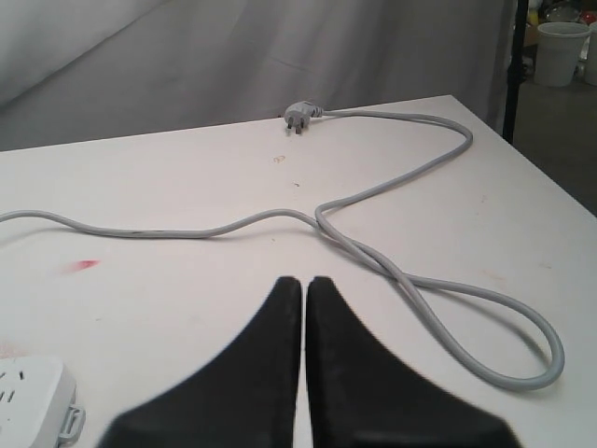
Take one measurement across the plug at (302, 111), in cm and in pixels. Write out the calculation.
True span ≈ 4.7 cm
Edges: (287, 126), (312, 104)
Apparent span = sqrt((312 - 287)^2 + (126 - 104)^2) = 33 px
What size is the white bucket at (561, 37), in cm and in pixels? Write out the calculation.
True span ≈ 32.4 cm
Edges: (559, 86), (564, 22)
Apparent span = sqrt((564 - 559)^2 + (86 - 22)^2) = 64 px
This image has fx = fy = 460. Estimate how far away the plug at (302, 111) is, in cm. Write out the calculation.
Distance from the camera = focal length * true span / apparent span = 460 * 4.7 / 33 = 65.5 cm
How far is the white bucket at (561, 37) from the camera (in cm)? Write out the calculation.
Distance from the camera = focal length * true span / apparent span = 460 * 32.4 / 64 = 232.9 cm
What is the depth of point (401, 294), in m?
0.363
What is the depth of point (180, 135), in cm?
64.7
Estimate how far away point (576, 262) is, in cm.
37.9
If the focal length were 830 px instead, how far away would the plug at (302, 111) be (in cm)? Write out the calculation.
Distance from the camera = focal length * true span / apparent span = 830 * 4.7 / 33 = 118.2 cm
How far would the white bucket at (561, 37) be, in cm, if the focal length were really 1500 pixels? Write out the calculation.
Distance from the camera = focal length * true span / apparent span = 1500 * 32.4 / 64 = 759.4 cm
